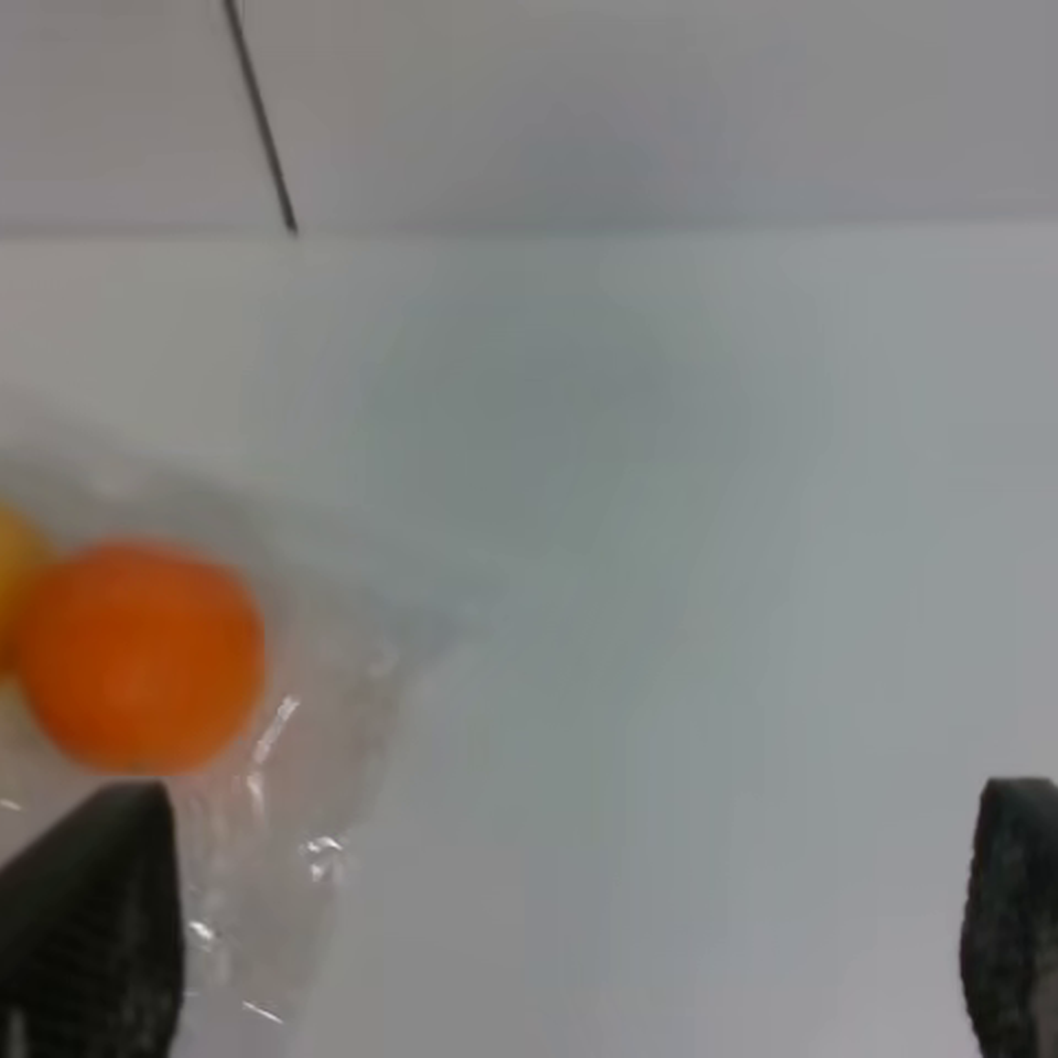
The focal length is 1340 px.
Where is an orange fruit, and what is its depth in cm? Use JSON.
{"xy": [139, 638], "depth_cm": 41.5}
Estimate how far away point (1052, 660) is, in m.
0.480
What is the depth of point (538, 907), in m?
0.439
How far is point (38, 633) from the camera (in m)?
0.427
